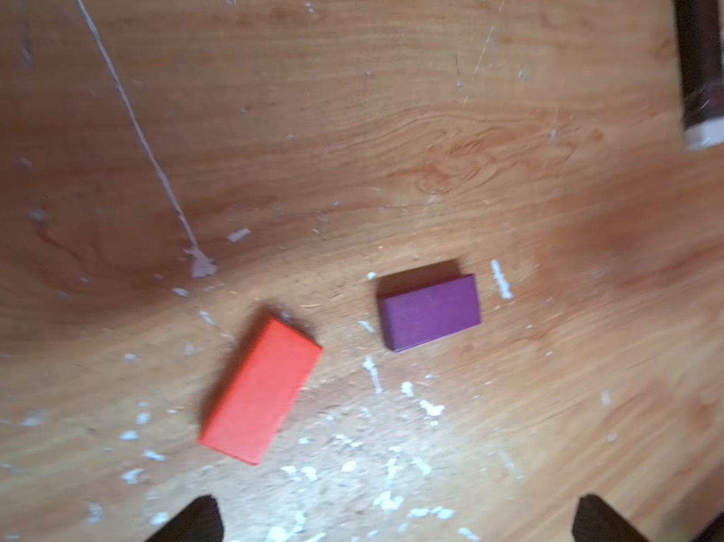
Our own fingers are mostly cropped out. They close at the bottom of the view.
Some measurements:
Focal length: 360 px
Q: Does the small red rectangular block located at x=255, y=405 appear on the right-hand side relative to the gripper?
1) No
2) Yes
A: 1
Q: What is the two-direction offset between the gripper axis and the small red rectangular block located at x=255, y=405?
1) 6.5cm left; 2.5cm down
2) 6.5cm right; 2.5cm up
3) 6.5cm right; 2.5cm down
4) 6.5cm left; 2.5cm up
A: 1
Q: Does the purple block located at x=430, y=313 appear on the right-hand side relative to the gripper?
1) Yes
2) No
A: 1
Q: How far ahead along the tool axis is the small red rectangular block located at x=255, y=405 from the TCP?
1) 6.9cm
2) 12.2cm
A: 1
